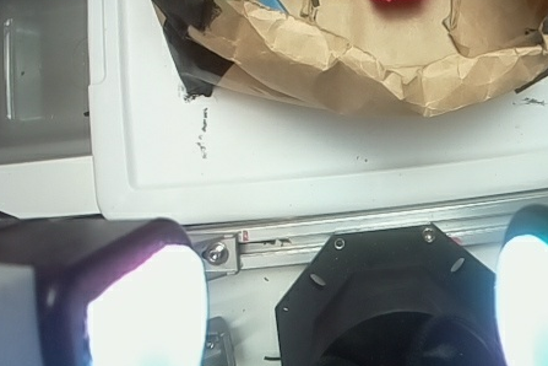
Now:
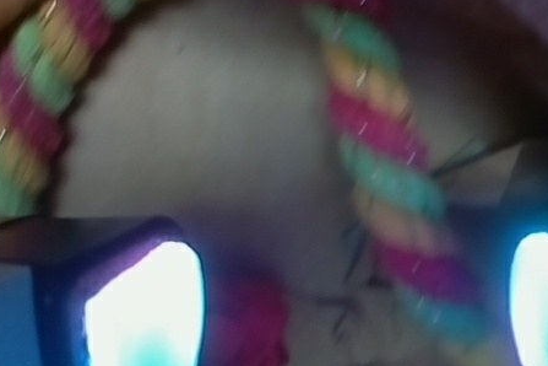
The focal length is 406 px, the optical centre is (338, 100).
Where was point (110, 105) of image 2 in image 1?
out of view
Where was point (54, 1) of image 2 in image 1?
out of view
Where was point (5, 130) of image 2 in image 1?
out of view
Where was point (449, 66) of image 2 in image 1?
out of view
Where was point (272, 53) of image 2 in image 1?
out of view
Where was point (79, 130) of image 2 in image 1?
out of view
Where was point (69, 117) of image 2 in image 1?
out of view
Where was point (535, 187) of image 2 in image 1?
out of view
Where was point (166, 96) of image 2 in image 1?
out of view
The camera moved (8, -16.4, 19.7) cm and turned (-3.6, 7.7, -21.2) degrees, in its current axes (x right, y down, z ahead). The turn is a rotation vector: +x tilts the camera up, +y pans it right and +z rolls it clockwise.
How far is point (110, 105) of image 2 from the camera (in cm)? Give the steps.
Same point in image 1: out of view, so can't triangulate
Depth by eye ≈ 9.9 cm
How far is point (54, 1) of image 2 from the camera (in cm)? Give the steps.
Same point in image 1: out of view, so can't triangulate
Depth by eye ≈ 8.5 cm
